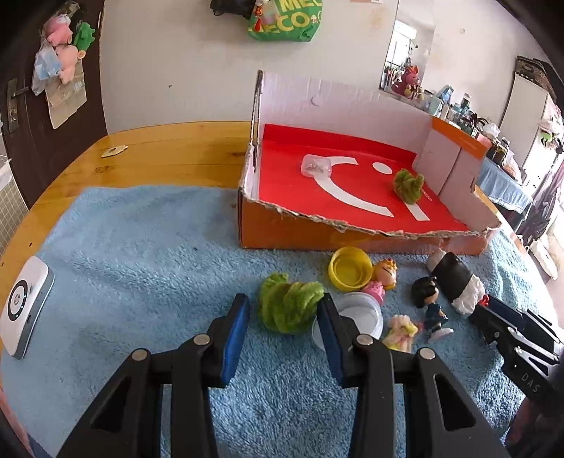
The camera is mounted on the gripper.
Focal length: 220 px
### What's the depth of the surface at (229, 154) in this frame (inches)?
The depth is 10.7 in.

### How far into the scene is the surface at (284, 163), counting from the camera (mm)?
The surface at (284, 163) sits about 248 mm away.

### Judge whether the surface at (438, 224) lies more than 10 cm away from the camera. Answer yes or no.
Yes.

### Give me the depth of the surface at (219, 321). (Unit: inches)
Approximately 3.7 in.

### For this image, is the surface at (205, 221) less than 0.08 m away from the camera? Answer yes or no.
No.

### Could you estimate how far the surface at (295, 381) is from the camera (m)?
0.099 m from the camera.

